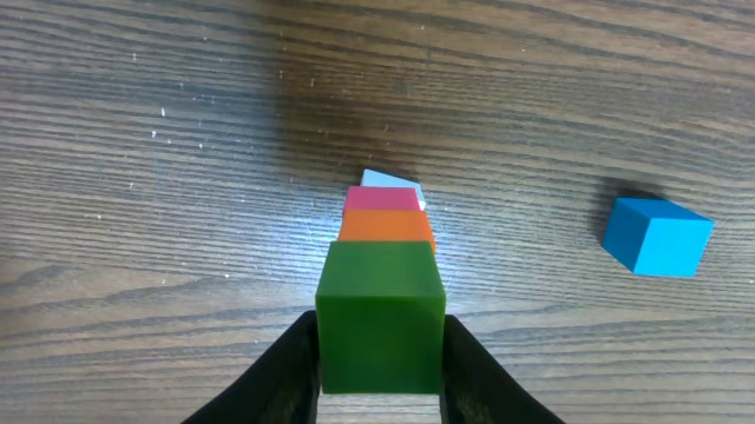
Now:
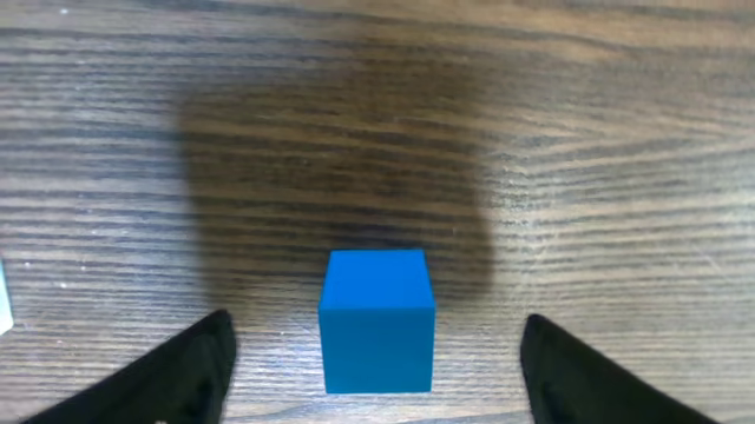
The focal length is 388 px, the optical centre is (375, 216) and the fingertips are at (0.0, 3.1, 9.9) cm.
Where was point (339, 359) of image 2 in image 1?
[654, 250]
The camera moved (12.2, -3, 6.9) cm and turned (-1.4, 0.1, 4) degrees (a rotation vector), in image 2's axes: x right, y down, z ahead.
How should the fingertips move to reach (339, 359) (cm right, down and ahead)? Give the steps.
Match in image 1: (654, 250)
Lens distortion: small
Corrected for the turn = (654, 250) rotated by (1.4, -0.1, -4) degrees = (654, 221)
Shift in x = 654 − 339 = 315 px
Pixels from centre = 654 − 375 = 279 px
Depth = (focal length × move right − pixels from centre × move ahead) / shift = (388 × 12.2 − 279 × 6.9) / 315 = (4733.6 − 1925.1) / 315 = 2808.5 / 315 = 8.9 cm
Right of the camera = (x − centre x) × depth / focal length = (339 − 375) × 8.9 / 388 = -0.8 cm
Down from the camera = (y − centre y) × depth / focal length = (359 − 216) × 8.9 / 388 = 3.3 cm
From the fingertips = (right, down, depth) − fingertips = (-0.8, 3.3, 8.9) − (0.0, 3.1, 9.9) = (-0.8, 0.2, -1.0) cm
Between the fingers? yes
